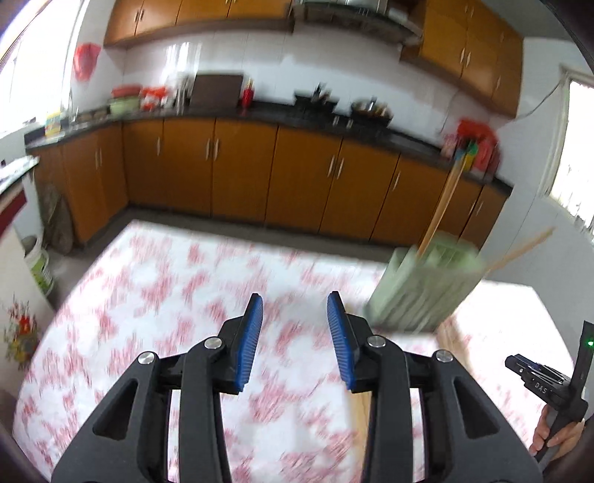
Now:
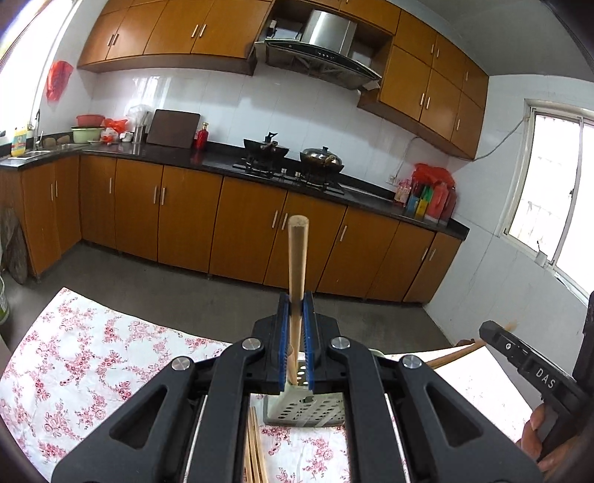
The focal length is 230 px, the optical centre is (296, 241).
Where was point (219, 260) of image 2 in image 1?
[275, 210]
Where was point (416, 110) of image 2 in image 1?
[457, 66]
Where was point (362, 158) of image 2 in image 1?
[408, 111]
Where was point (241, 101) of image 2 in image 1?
[283, 58]
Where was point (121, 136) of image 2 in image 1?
[163, 102]
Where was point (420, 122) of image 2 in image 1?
[461, 78]
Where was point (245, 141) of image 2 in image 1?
[295, 94]
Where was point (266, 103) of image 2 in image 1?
[309, 60]
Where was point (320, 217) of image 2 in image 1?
[373, 165]
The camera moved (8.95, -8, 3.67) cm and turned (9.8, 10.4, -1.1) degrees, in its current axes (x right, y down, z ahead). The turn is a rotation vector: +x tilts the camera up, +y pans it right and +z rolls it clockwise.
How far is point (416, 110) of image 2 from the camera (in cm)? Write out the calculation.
Match in image 1: (457, 66)
Lens distortion: too large to triangulate
Estimated depth ≈ 130.9 cm
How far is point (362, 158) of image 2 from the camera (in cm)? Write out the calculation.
Match in image 1: (408, 111)
Lens distortion: too large to triangulate
Estimated depth ≈ 178.6 cm
